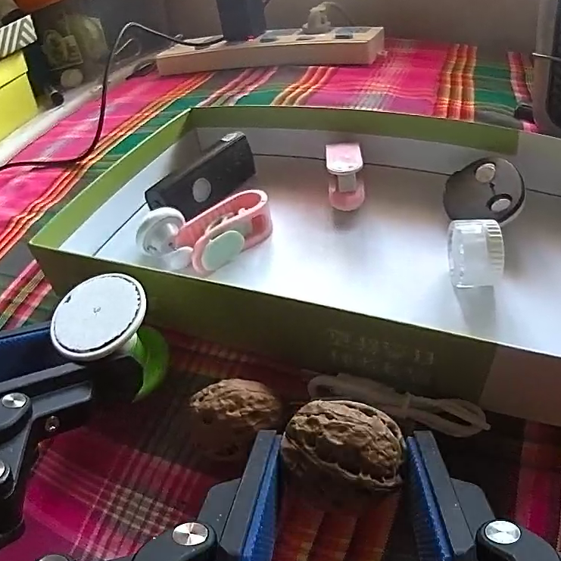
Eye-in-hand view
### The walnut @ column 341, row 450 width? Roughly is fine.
Roughly 3 centimeters.

